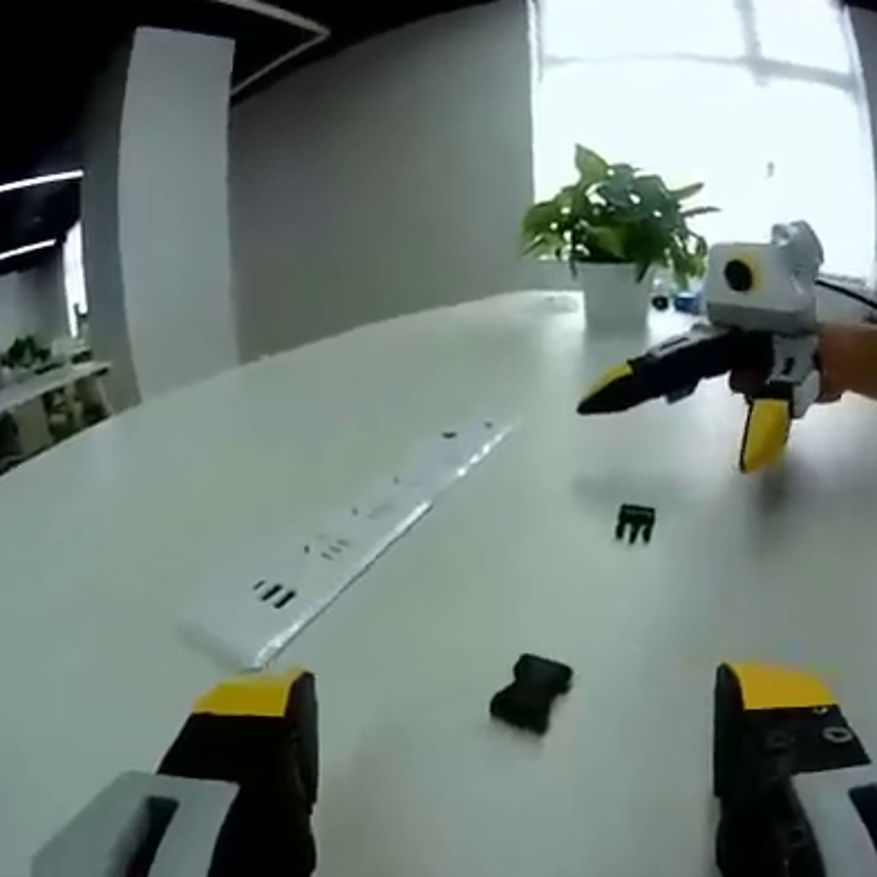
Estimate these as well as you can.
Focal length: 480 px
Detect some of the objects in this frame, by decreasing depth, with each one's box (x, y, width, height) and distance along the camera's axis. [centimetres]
- green potted plant: [521, 145, 195, 184]; 74.2 cm
- white plastic strip: [181, 418, 331, 253]; 18.8 cm

